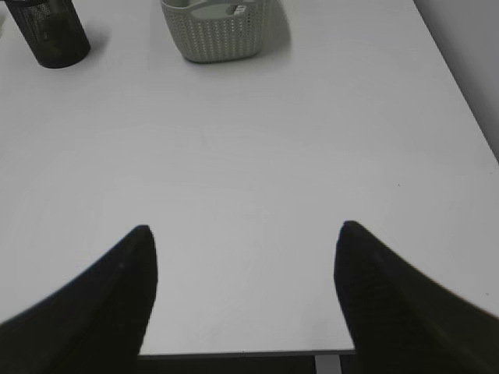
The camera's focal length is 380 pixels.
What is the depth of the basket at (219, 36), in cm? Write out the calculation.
Actual span ≈ 12.6 cm
Opposite edges: (169, 31), (264, 31)
Span in pixels = 264 − 169 = 95 px
Depth = focal length × actual span / span in pixels = 380 × 12.6 / 95 = 50.4 cm
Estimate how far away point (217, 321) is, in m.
0.325
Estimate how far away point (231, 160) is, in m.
0.431
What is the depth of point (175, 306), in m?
0.334
